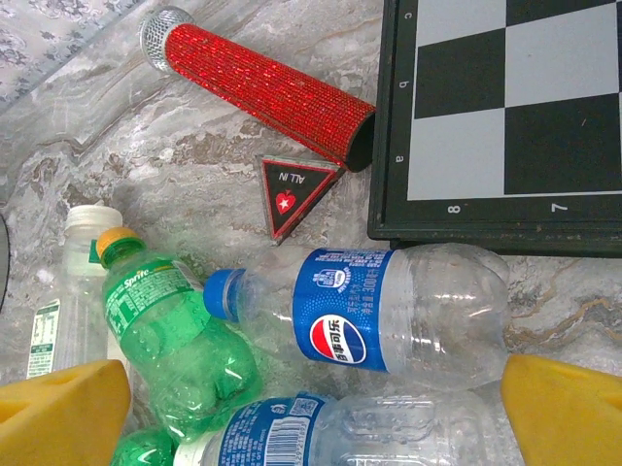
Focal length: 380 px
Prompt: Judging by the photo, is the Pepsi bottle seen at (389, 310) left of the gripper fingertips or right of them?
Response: right

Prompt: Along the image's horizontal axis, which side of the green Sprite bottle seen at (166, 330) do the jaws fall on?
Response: right

